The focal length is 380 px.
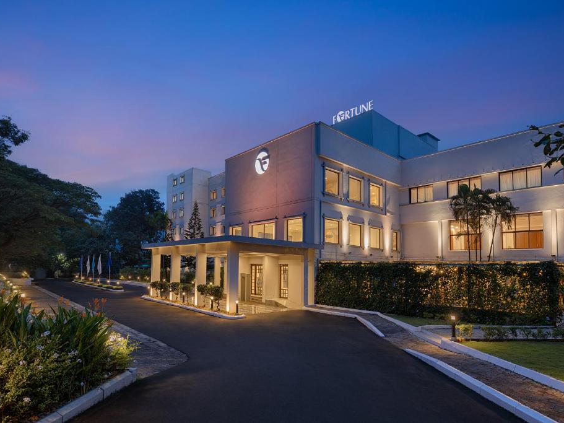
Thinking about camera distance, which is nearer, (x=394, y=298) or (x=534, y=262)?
(x=534, y=262)

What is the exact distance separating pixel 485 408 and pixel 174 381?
19.8 feet

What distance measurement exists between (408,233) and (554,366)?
23.0 metres

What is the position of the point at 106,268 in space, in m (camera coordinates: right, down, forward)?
(-28.53, 9.24, 61.22)

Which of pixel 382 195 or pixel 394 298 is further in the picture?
pixel 382 195

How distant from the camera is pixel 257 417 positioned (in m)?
6.14

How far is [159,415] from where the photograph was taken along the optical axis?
6157 mm

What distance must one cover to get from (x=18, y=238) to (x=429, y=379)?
34751 mm

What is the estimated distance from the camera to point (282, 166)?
2674 cm

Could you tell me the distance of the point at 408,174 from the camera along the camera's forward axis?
104ft

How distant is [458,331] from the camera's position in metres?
14.3

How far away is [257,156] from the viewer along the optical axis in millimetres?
29283

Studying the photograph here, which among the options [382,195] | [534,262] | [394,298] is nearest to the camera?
[534,262]

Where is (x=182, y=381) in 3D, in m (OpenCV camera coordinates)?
(-2.09, 3.58, 7.96)

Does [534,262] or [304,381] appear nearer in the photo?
[304,381]

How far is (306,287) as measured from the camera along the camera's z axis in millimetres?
22762

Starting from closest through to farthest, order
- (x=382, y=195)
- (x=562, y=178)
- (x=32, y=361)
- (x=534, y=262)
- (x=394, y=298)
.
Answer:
1. (x=32, y=361)
2. (x=534, y=262)
3. (x=394, y=298)
4. (x=562, y=178)
5. (x=382, y=195)

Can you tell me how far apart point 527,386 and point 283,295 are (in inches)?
702

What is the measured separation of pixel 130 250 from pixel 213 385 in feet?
189

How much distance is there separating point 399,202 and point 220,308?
62.1 feet

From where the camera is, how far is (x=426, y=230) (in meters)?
30.5

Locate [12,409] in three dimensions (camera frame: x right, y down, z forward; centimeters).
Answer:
(-398, 291, 556)

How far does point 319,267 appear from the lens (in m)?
23.6
